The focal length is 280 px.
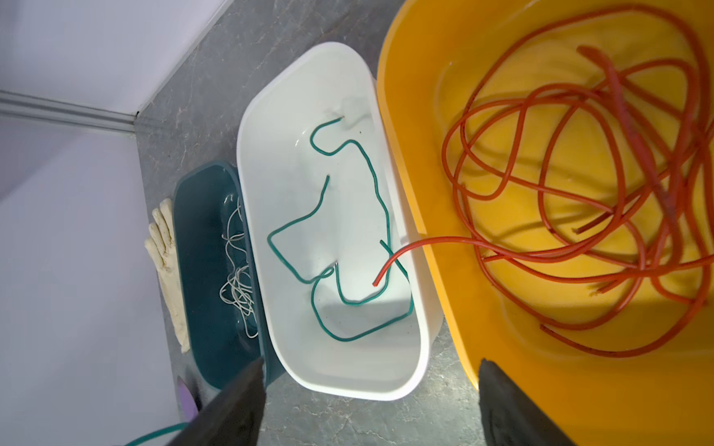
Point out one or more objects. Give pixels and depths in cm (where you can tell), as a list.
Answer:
- red-orange cables [441,241]
- yellow bin [416,131]: 18.8 cm

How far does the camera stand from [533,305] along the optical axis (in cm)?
18.5

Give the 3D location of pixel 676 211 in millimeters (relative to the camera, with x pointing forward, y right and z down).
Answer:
(139, 172, -6)

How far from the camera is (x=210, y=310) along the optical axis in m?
0.389

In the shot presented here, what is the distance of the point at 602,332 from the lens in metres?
0.162

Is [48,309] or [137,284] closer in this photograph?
[48,309]

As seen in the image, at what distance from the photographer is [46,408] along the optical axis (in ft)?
1.645

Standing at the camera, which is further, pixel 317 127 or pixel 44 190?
pixel 44 190

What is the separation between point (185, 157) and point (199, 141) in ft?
0.186

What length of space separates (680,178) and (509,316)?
119 millimetres

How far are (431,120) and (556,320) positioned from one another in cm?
15.6

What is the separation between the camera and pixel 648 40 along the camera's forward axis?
5.53 inches

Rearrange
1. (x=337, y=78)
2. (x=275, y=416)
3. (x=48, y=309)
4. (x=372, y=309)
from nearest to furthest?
1. (x=337, y=78)
2. (x=372, y=309)
3. (x=275, y=416)
4. (x=48, y=309)

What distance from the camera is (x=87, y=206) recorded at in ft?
1.924

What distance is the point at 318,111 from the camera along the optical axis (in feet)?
0.886

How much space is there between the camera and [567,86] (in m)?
0.161

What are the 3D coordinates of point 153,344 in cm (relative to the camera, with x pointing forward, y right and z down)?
(60.8, -42.4, 23.9)

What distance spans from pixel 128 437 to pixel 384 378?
0.649m
